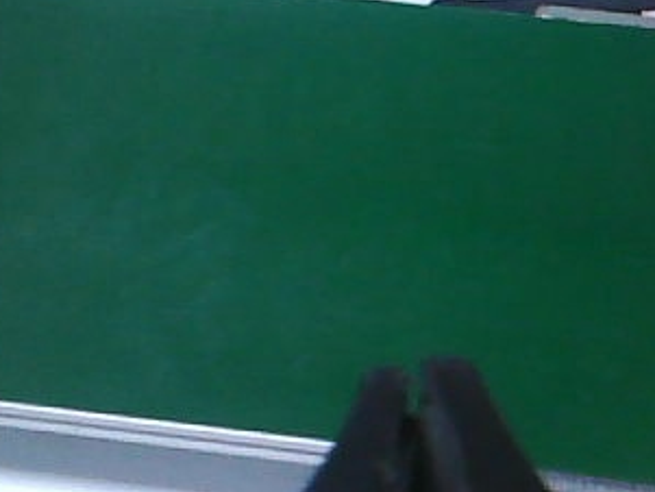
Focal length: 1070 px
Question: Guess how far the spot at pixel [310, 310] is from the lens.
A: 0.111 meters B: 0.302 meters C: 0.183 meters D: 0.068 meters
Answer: B

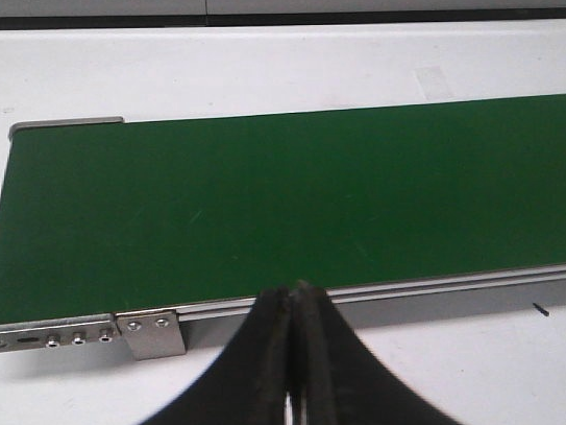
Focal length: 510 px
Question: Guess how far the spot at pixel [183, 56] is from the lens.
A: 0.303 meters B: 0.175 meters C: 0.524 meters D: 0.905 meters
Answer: C

